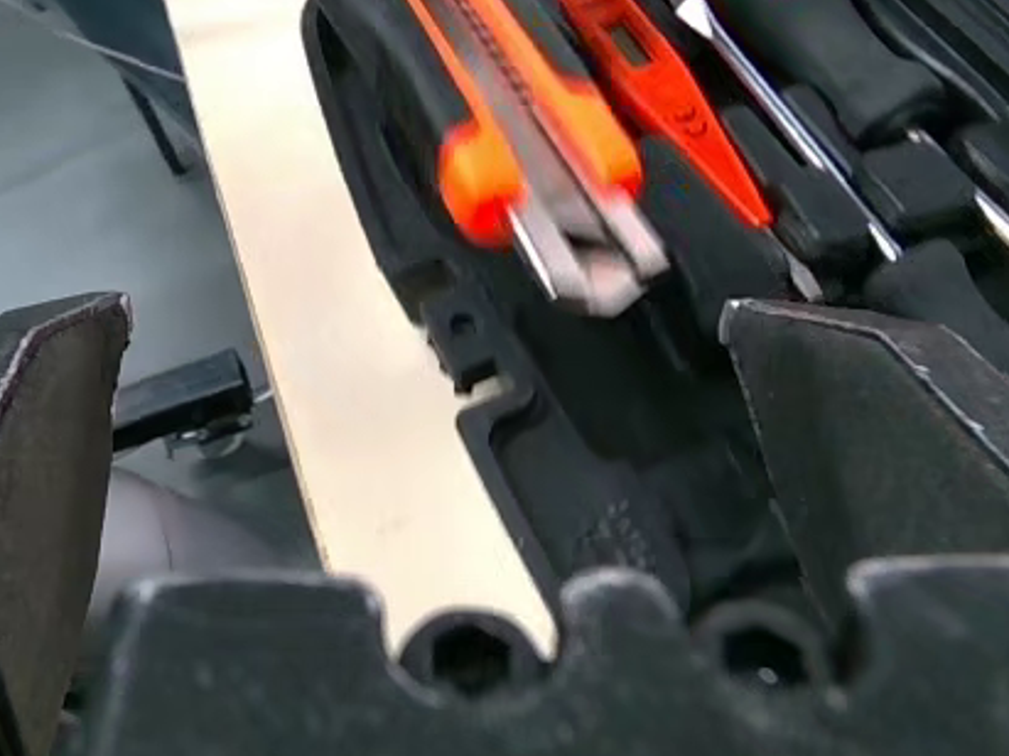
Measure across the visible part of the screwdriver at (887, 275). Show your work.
Physical size ≈ 1.5 cm
Endpoints: (867, 297), (920, 243)
Size in pixels = √((920 - 867)² + (297 - 243)²) = 76 px
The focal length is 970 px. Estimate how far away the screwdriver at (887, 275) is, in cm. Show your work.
Depth = focal length × physical size / size in pixels = 970 × 1.5 / 76 = 19.1 cm
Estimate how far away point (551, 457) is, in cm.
18.3
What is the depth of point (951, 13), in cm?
22.0
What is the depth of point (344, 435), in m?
0.208
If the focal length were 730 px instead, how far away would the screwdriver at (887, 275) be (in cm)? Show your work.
Depth = focal length × physical size / size in pixels = 730 × 1.5 / 76 = 14.4 cm
